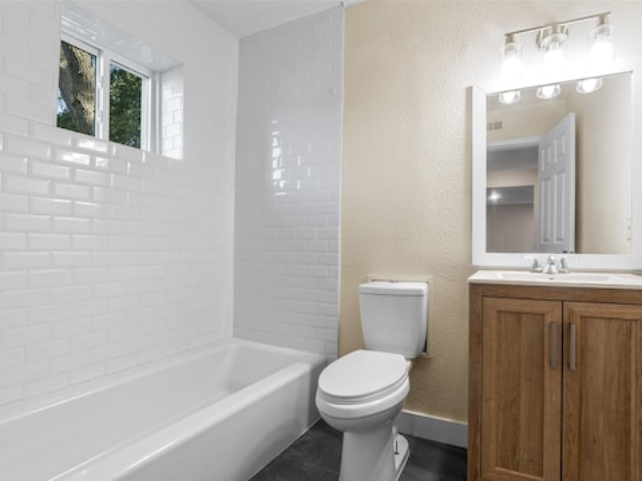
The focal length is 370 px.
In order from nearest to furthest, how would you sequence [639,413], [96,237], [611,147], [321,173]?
[639,413], [611,147], [96,237], [321,173]

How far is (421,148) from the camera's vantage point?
202cm

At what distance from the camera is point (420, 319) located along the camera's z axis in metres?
1.88

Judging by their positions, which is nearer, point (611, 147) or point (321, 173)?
point (611, 147)

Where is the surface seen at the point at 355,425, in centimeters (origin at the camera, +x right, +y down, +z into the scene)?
(14, 71, 140)

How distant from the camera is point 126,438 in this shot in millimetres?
1865

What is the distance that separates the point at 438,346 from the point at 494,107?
4.30ft

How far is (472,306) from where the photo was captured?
4.74ft

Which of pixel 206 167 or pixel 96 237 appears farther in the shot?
pixel 206 167

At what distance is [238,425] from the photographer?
1.62 metres

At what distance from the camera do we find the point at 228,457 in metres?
1.57

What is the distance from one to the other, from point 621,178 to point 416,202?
0.97m

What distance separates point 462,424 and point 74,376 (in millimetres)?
1924

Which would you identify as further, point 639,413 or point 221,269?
point 221,269

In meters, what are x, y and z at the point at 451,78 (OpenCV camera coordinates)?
(0.72, -0.88, 1.94)

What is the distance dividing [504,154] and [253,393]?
171cm

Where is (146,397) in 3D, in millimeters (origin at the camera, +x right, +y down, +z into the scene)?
(-892, 815, 2000)

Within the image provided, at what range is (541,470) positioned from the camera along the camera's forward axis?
1.31 metres

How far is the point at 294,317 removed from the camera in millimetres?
2444

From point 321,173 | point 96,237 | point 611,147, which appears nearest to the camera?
point 611,147

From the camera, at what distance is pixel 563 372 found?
1.28 meters

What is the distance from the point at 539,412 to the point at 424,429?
0.81 metres

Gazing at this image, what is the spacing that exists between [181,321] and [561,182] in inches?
89.2
